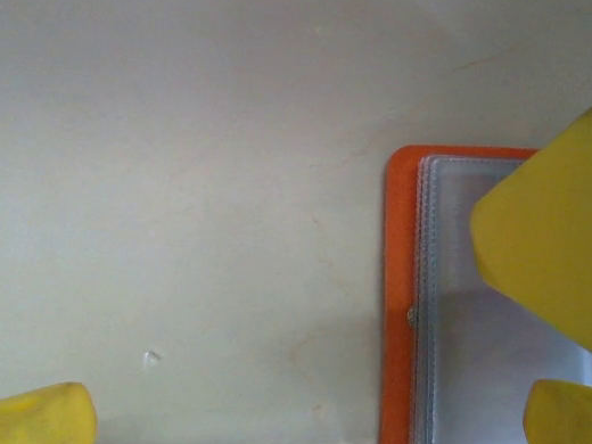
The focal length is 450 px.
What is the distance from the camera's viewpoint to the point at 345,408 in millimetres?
132

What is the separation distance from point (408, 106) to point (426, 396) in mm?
88

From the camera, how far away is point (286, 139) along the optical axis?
0.133 metres

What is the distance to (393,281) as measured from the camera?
0.133 m

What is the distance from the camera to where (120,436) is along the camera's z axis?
12.1 cm

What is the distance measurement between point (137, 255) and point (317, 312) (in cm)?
5.4

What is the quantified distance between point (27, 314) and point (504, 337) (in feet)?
0.442

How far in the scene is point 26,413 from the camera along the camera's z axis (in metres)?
0.076

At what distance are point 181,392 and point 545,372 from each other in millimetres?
108

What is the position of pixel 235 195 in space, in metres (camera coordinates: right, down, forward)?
(-0.018, -0.008, 0.130)

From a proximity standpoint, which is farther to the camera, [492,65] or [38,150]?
[492,65]

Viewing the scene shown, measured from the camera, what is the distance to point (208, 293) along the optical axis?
0.417ft

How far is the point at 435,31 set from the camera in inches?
5.62

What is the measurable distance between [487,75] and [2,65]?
143mm

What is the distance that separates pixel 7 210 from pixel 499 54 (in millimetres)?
155

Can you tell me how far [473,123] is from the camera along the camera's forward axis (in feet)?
0.471

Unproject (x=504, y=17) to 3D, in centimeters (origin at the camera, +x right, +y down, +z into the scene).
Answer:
(6.9, -6.7, 14.7)

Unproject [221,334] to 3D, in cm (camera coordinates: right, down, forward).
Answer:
(-2.1, 3.2, 12.7)

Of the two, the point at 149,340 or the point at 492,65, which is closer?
the point at 149,340

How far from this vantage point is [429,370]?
12.9 cm

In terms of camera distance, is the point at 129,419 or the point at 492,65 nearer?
the point at 129,419
